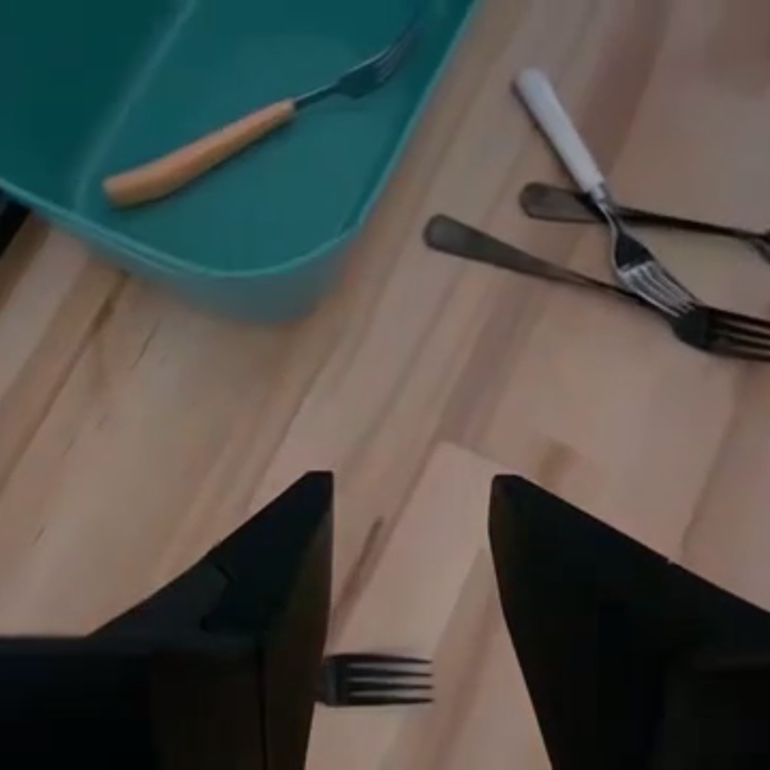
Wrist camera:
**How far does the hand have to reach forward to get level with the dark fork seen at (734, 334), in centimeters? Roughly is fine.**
27 cm.

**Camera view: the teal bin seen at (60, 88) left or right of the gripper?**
Left.

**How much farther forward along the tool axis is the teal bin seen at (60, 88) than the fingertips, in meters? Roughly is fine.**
0.27 m.

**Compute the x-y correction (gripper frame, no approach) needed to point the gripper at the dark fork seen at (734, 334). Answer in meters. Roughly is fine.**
Right by 0.19 m and down by 0.04 m.

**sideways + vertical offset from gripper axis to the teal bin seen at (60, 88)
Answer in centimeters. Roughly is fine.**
Left by 16 cm and up by 8 cm.

